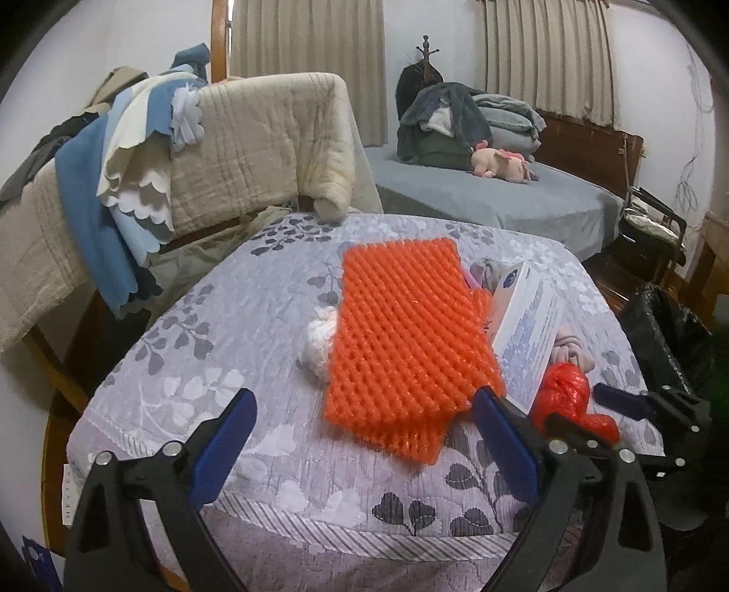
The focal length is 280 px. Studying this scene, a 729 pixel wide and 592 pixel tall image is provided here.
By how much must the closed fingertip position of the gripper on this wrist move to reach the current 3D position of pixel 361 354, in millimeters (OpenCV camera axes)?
(-2, -7, 42)

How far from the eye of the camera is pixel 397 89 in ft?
7.182

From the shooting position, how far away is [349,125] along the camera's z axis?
439 mm

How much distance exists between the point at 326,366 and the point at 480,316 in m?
0.112

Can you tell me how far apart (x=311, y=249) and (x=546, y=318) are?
0.322m

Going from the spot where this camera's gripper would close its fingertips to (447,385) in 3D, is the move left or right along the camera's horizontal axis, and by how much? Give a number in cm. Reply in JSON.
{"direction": "right", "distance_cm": 4.5}

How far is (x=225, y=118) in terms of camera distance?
352mm

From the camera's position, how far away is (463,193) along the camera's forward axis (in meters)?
0.783

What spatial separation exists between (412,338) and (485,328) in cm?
5.0

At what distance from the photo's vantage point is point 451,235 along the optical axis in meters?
0.426

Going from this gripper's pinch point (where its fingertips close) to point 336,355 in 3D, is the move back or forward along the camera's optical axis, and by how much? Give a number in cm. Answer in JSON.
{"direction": "forward", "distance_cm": 4.6}

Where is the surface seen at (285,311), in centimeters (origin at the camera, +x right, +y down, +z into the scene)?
(-8.3, 0.1, 28.8)

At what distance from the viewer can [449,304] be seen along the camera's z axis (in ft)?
0.588

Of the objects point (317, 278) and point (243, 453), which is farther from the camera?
point (317, 278)

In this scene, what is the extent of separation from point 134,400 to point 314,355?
0.617 ft

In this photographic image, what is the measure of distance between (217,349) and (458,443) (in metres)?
0.225

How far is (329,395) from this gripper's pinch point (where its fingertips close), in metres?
0.042

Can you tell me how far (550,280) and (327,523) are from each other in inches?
14.81

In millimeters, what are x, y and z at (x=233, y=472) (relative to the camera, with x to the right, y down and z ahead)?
(-88, 109, 150)

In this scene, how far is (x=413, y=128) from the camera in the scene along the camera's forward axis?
126.2 cm

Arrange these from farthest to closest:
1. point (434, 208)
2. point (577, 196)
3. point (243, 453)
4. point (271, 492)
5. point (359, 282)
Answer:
point (577, 196) → point (434, 208) → point (359, 282) → point (243, 453) → point (271, 492)

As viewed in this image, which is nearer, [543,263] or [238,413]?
[238,413]

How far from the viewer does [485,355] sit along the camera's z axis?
148 mm

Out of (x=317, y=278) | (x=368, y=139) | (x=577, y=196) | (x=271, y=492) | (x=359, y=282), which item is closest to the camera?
(x=271, y=492)

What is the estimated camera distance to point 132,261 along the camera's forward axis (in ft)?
1.041

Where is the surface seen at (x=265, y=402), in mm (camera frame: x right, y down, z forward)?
(-76, 71, 198)

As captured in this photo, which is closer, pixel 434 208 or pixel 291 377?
pixel 291 377
